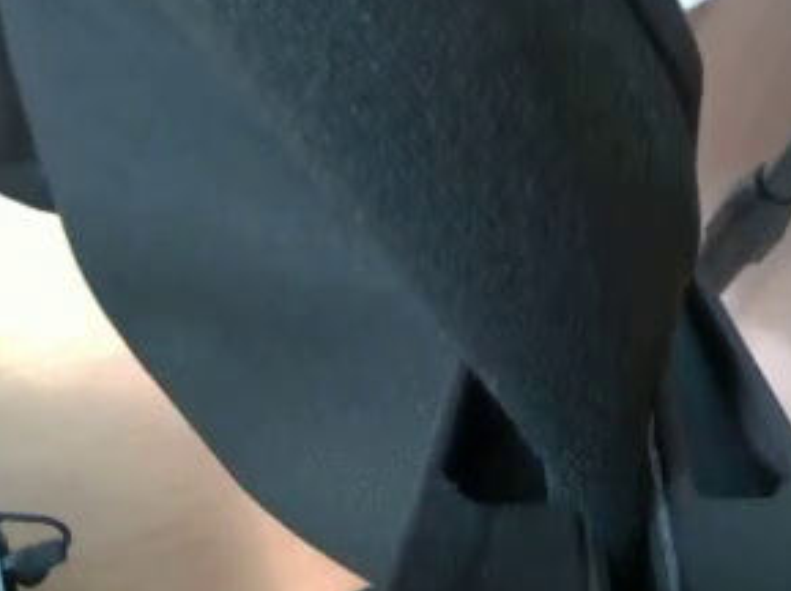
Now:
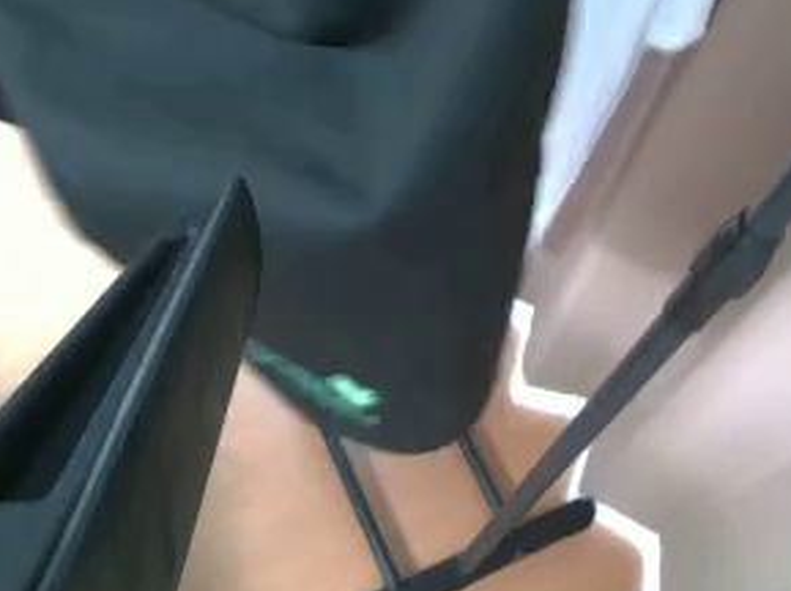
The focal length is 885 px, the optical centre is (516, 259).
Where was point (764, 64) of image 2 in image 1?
[779, 23]
